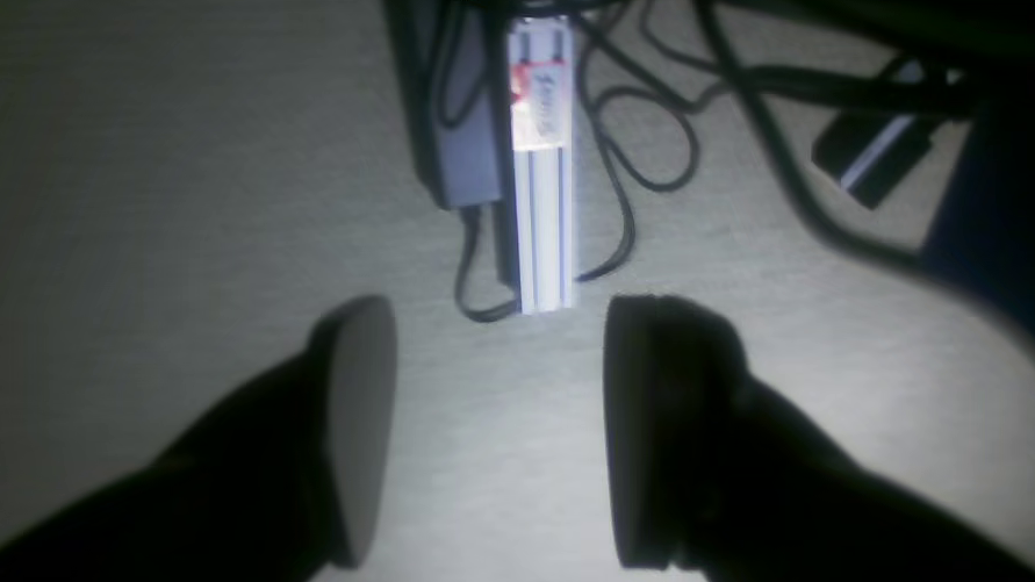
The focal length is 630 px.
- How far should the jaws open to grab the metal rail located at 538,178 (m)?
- 0.058 meters
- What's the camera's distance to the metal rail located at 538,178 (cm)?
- 61.3 centimeters
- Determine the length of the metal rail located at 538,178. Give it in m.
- 0.286 meters
